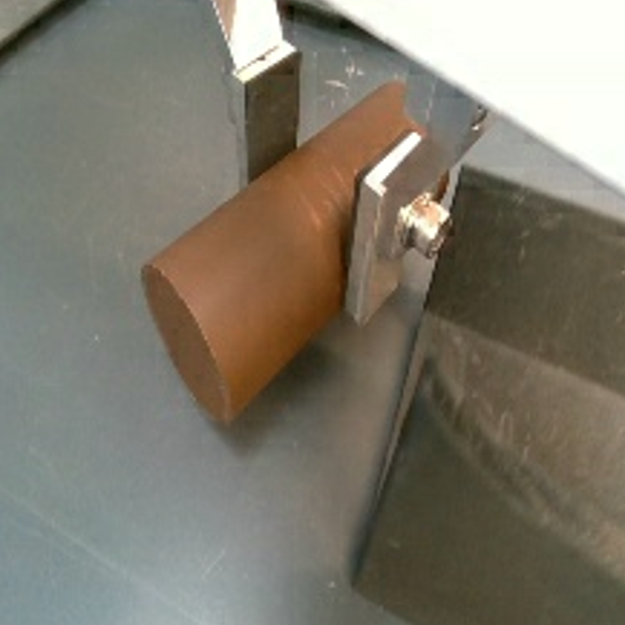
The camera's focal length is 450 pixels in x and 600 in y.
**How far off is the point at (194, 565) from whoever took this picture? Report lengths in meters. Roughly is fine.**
0.12 m.

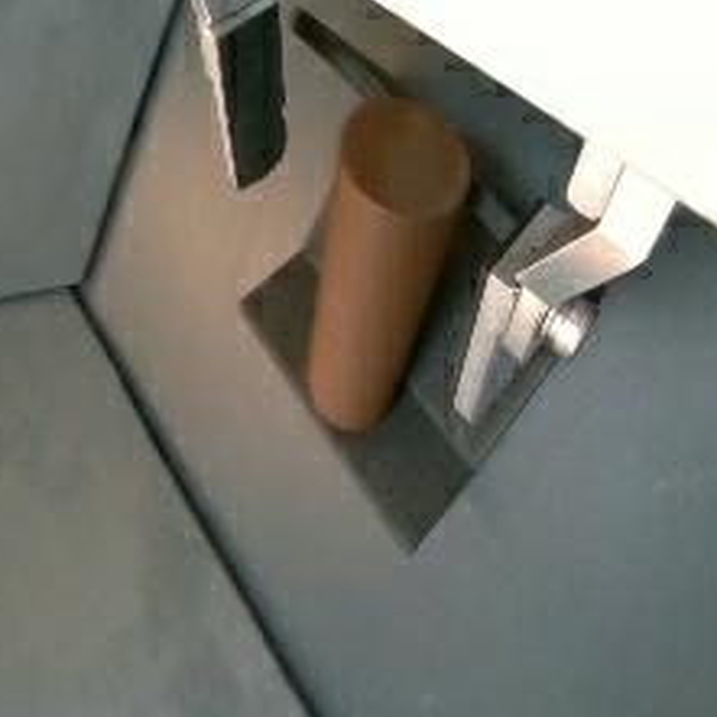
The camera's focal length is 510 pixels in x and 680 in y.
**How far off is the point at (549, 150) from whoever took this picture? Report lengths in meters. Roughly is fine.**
0.21 m.

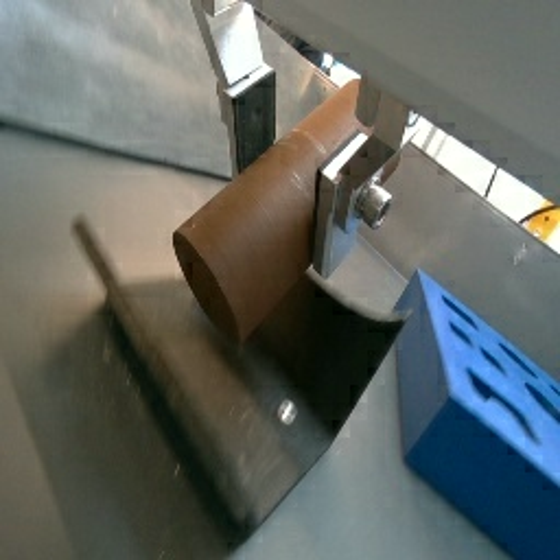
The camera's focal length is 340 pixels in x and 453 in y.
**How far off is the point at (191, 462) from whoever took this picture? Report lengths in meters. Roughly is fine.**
0.15 m.

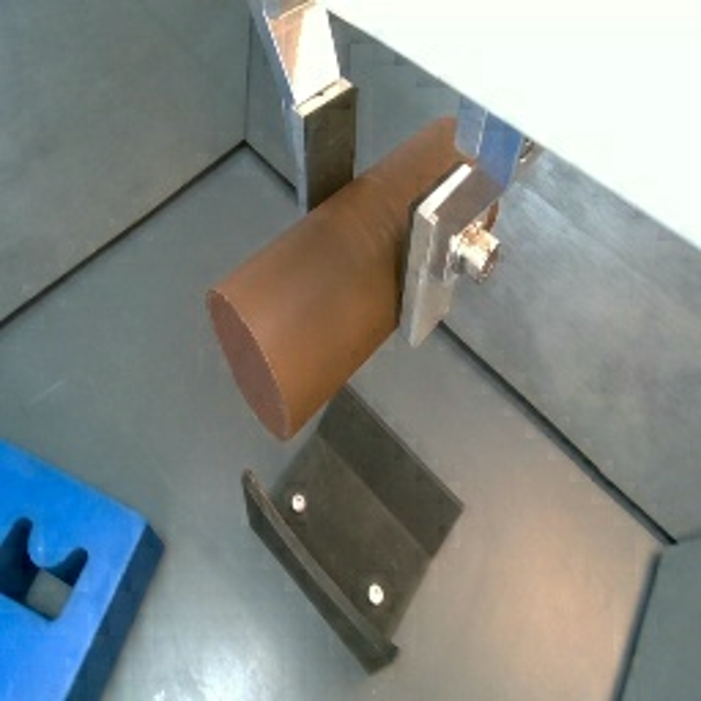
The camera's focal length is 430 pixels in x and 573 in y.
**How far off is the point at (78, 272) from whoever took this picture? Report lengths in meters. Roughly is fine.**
0.40 m.

